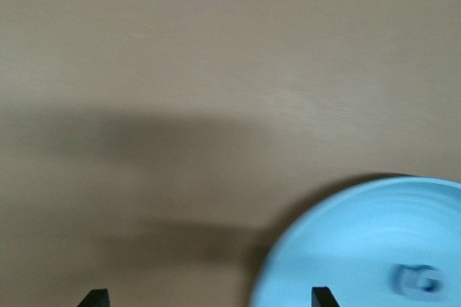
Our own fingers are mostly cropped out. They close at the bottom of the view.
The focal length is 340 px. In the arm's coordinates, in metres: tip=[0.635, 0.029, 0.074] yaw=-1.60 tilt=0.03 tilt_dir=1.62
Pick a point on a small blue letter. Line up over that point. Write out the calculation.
Small blue letter: at (418, 282)
Where the gripper would land: (221, 239)
Gap right in the image ≈ 0.135 m
Gap up in the image ≈ -0.028 m
Image right, in the arm's axes = (cos(yaw), sin(yaw)) = (cos(-1.60), sin(-1.60)) = (-0.029, -1.000)
Image up, in the arm's axes = (-sin(yaw), cos(yaw)) = (1.000, -0.029)
Move = gap right × image right + gap up × image up = 0.135 × (-0.029, -1.000) + (-0.028) × (1.000, -0.029) = (-0.032, -0.134) m
Goal = tip + move = (0.635, 0.029) + (-0.032, -0.134) = (0.603, -0.105) m
Distance to move = √((-0.032)² + (-0.134)²) = 0.138 m
Already lined up (within 0.02 m)? 0.138 ≥ 0.02, so no
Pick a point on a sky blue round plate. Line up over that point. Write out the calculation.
Sky blue round plate: at (373, 237)
Where the gripper would land: (221, 239)
Gap right in the image ≈ 0.105 m
Gap up in the image ≈ 0.003 m
Image right, in the arm's axes = (cos(yaw), sin(yaw)) = (cos(-1.60), sin(-1.60)) = (-0.029, -1.000)
Image up, in the arm's axes = (-sin(yaw), cos(yaw)) = (1.000, -0.029)
Move = gap right × image right + gap up × image up = 0.105 × (-0.029, -1.000) + 0.003 × (1.000, -0.029) = (0.000, -0.105) m
Goal = tip + move = (0.635, 0.029) + (0.000, -0.105) = (0.635, -0.076) m
Distance to move = √(0.000² + (-0.105)²) = 0.105 m
Already lined up (within 0.02 m)? 0.105 ≥ 0.02, so no
